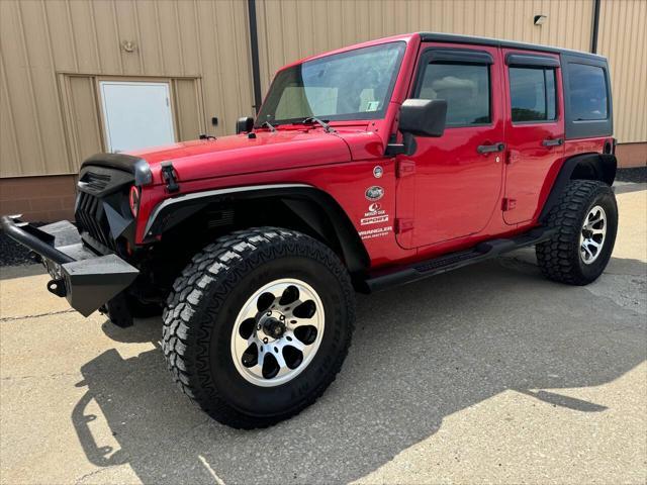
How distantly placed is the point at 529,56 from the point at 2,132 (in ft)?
22.2

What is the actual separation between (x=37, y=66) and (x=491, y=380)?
282 inches

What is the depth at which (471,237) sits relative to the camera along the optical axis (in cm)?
344

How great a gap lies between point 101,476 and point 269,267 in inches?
44.7

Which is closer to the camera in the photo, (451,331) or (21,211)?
(451,331)

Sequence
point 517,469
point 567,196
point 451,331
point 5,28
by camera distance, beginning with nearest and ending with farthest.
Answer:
point 517,469
point 451,331
point 567,196
point 5,28

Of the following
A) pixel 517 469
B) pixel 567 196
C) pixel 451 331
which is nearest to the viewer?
pixel 517 469

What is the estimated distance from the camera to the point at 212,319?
2.09m

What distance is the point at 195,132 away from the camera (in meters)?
7.94

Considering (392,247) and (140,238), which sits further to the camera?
(392,247)

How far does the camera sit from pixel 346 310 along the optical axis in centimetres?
252

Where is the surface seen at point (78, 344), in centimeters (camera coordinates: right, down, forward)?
(-170, 71, 332)

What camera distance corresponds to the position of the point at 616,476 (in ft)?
6.41

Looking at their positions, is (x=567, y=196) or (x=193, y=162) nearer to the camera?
(x=193, y=162)

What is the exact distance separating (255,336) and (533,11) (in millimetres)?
11904

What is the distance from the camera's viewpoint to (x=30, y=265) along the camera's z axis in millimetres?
5441

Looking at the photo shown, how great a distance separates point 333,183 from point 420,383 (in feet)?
3.99

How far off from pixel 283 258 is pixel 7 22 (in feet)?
21.7

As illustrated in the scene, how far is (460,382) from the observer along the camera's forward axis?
2.68m

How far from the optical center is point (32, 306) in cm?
412

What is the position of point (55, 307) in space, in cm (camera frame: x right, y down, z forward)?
(-229, 56, 407)

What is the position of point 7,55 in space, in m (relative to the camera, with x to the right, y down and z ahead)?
(-4.32, -2.56, 6.52)

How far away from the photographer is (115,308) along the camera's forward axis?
95.2 inches
